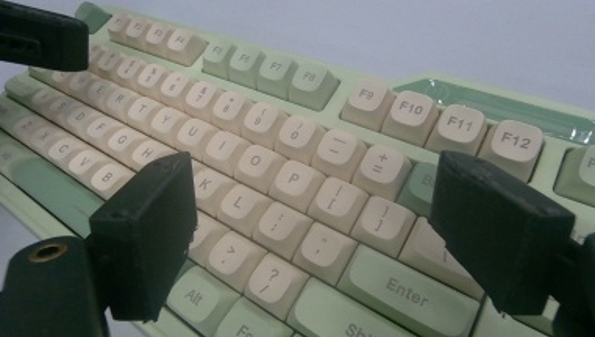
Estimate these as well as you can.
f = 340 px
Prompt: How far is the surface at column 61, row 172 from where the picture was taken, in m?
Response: around 0.167 m

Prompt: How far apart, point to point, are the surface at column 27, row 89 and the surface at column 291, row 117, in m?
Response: around 0.172 m

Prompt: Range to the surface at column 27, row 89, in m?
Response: around 0.202 m

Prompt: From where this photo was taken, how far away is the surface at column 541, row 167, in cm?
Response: around 12.1 cm

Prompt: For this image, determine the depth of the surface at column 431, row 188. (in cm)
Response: around 11.9 cm

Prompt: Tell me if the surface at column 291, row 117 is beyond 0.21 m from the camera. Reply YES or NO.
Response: NO

